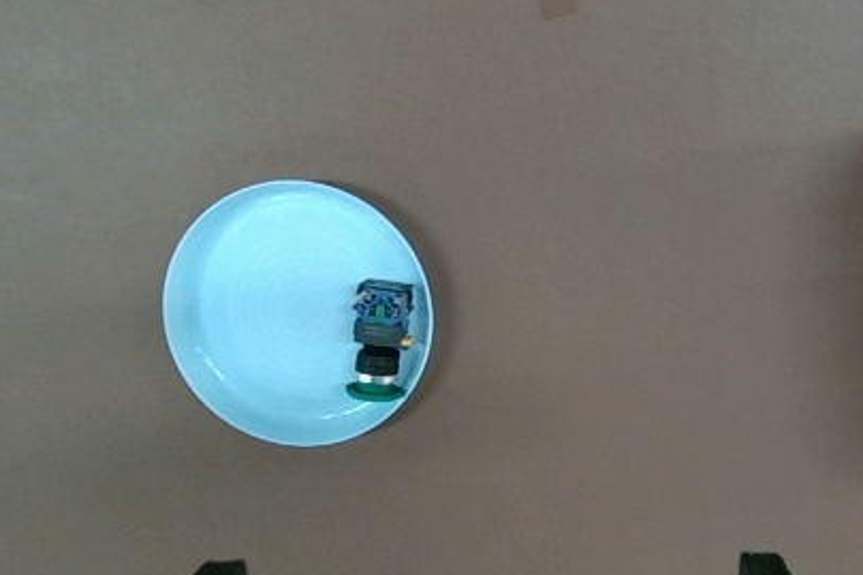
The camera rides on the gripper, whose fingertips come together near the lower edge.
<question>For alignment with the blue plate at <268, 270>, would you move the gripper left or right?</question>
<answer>The answer is left.</answer>
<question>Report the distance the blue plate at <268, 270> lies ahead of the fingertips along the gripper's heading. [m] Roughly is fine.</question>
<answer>0.41 m more.</answer>
